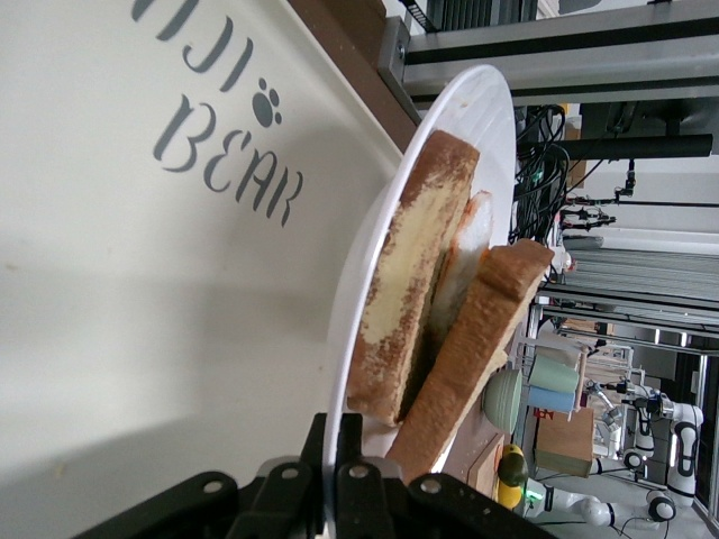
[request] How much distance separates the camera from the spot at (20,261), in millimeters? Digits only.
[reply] 113
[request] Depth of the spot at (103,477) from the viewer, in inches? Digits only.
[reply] 5.5
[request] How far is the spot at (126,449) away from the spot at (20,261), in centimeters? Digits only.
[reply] 7.1
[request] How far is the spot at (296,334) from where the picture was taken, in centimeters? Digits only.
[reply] 22.5
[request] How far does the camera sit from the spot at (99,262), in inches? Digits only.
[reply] 5.2
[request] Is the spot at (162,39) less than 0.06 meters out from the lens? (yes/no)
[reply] no
